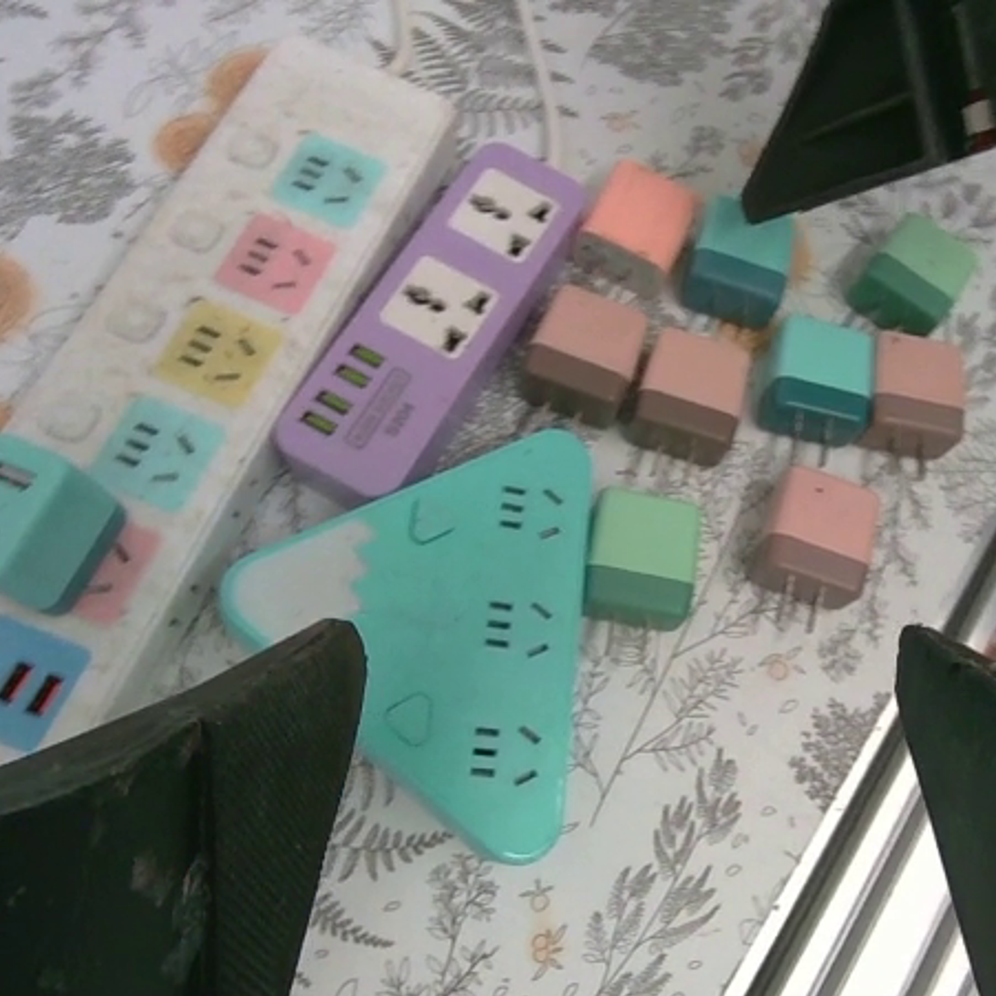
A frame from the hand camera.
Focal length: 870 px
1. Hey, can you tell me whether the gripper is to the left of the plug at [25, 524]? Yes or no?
No
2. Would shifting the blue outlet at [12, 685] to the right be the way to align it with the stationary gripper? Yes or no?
Yes
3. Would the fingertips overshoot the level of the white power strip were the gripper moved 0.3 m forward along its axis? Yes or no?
Yes
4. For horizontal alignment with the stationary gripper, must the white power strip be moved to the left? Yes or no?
No
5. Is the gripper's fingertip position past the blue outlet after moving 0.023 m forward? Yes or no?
No
